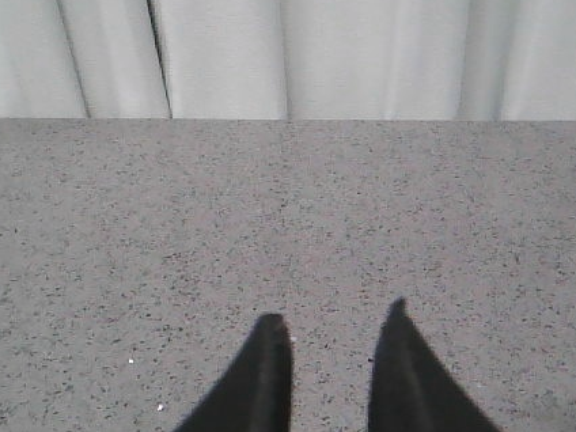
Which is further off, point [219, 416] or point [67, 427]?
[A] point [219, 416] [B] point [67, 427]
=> B
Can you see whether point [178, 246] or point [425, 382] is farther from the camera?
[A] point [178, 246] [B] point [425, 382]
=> A
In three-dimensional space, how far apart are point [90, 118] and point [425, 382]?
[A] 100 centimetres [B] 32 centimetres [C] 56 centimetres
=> C
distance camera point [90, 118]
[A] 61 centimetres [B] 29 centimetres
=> A
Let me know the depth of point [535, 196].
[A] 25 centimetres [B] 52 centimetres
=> B
